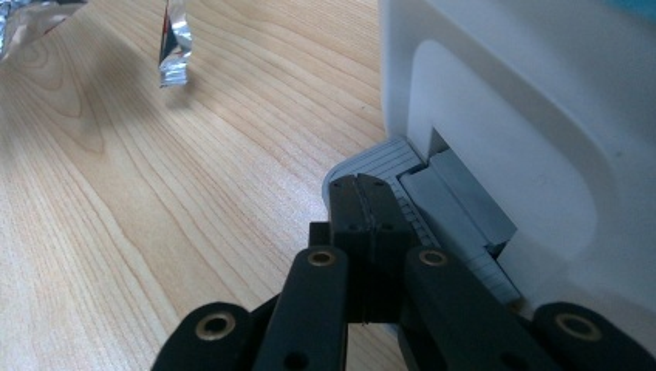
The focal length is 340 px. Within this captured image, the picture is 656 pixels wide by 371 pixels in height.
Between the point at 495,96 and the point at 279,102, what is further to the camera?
the point at 279,102

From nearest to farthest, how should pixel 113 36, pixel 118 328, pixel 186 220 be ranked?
pixel 118 328
pixel 186 220
pixel 113 36

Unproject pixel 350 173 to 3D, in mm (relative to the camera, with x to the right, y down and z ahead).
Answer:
(7, -4, 107)

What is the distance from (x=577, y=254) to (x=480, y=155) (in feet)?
0.10

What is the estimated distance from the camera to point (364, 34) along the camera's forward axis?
0.20 m

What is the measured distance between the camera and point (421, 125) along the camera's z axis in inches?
4.42

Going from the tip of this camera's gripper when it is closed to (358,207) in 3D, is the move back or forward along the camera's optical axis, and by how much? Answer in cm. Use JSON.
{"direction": "back", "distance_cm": 2.9}

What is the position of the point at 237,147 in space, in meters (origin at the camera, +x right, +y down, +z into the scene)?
(-0.042, -0.018, 0.159)

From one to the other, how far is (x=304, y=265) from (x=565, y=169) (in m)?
0.05

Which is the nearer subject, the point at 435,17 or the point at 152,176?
the point at 435,17

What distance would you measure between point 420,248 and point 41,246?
0.16 meters

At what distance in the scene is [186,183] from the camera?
0.15 meters

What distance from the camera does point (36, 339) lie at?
0.12m

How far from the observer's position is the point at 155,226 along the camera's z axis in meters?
0.14

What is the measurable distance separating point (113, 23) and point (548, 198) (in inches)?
11.84

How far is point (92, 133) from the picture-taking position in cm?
17.8

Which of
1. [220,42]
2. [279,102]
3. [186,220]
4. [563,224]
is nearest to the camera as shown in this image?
[563,224]

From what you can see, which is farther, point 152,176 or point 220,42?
point 220,42

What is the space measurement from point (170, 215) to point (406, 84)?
0.350 feet

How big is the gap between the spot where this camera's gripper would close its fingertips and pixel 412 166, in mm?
25

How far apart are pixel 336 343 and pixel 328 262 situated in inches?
0.82

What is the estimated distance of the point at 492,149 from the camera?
82mm

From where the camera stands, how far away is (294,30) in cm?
21.4

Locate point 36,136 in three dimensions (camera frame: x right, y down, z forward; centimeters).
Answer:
(-15.9, -2.6, 18.2)

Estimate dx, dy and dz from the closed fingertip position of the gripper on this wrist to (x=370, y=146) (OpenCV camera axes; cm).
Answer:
(1.0, -2.4, 3.8)

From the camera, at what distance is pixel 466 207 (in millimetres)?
90

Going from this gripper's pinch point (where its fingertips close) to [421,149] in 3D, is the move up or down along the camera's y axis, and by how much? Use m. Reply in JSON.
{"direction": "up", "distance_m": 0.019}
